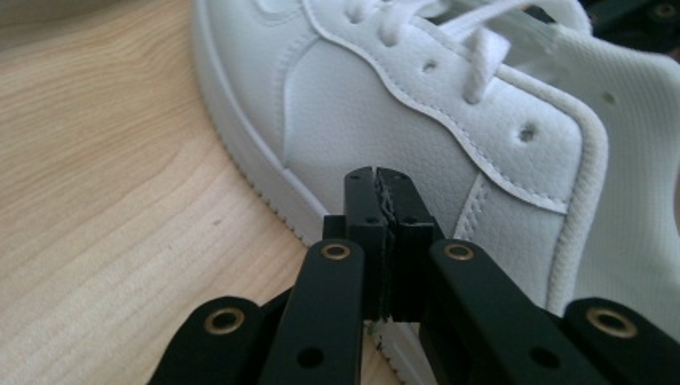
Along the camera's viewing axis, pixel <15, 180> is 5.0 in out.
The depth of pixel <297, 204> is 5.3 in.
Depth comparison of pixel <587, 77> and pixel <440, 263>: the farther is pixel <587, 77>.
